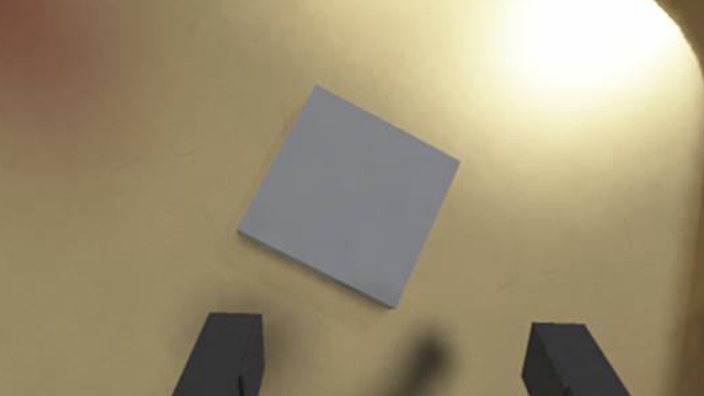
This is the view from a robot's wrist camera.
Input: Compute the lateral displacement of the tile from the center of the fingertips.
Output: 1.1 cm to the left
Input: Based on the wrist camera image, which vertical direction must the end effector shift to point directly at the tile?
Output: up
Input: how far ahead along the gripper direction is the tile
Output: about 4.1 cm
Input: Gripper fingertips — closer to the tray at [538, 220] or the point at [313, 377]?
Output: the point at [313, 377]
